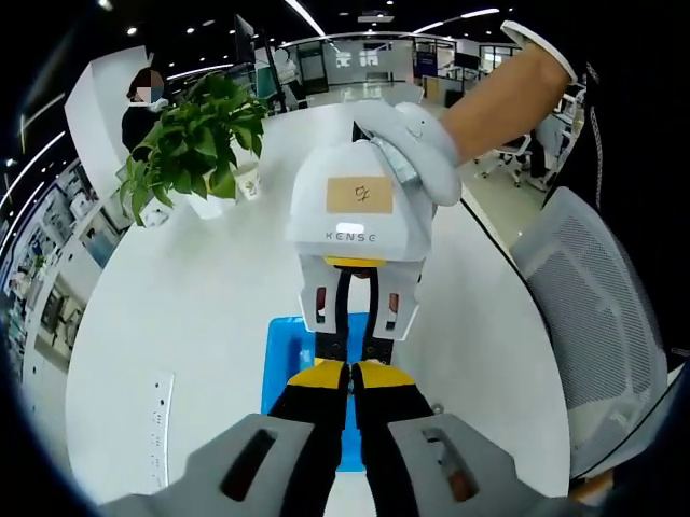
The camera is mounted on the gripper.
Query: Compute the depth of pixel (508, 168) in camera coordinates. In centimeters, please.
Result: Approximately 190.5 cm.
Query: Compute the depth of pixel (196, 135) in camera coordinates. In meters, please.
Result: Approximately 0.296 m.
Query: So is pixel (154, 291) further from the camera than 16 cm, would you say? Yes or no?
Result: Yes
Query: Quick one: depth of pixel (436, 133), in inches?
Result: I'd estimate 2.9 in.
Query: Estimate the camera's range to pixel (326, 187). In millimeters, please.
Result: The depth is 87 mm.
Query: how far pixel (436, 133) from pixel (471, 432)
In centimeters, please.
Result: Roughly 10.2 cm in a straight line.
